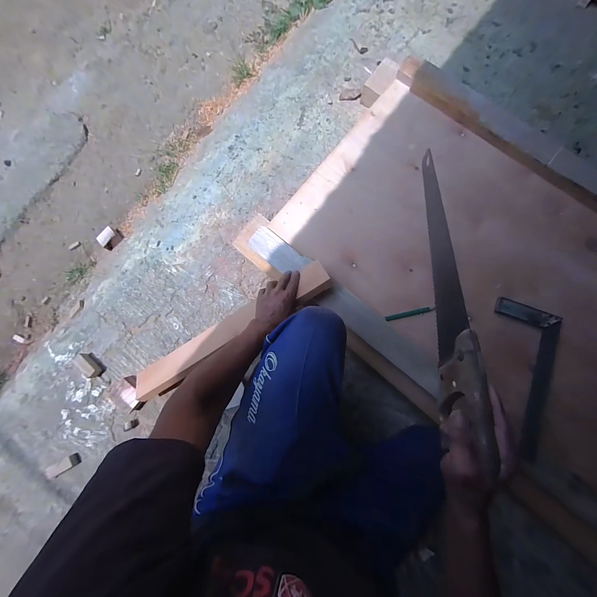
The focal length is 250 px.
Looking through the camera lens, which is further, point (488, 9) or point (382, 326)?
point (488, 9)

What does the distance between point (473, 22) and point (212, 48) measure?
93.1 centimetres

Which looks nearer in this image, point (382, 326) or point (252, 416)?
point (252, 416)

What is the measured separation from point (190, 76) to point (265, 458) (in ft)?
4.37

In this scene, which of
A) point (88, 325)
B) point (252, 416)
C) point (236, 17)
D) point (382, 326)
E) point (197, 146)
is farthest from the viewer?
point (236, 17)

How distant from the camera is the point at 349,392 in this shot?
72.2 centimetres

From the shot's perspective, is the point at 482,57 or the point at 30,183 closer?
the point at 482,57

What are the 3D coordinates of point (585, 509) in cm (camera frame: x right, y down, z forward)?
(64.4, 47.4, 57.3)

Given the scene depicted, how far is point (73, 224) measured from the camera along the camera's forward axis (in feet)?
3.08

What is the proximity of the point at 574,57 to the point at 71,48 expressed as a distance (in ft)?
6.29

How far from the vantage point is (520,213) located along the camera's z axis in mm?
689

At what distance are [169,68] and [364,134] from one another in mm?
875

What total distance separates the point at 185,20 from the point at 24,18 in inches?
31.47

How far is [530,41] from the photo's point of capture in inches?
31.66

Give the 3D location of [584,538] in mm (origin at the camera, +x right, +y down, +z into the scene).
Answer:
(650, 547, 580)

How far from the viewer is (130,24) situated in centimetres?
108.8

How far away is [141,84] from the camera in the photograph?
1006mm

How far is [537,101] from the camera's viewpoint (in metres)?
0.80

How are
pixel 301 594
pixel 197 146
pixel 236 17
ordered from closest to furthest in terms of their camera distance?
1. pixel 301 594
2. pixel 197 146
3. pixel 236 17

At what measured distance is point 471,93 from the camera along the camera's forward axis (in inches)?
27.38

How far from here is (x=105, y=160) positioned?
0.96 meters

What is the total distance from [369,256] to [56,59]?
1.62 m

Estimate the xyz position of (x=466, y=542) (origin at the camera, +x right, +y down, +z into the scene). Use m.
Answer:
(0.207, 0.300, 0.313)
